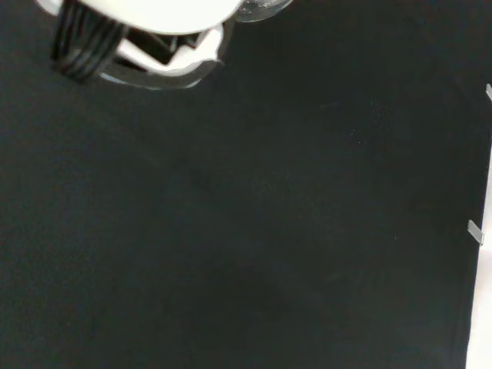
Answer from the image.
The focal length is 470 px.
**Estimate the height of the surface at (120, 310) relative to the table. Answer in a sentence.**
The surface at (120, 310) is 0mm above the table.

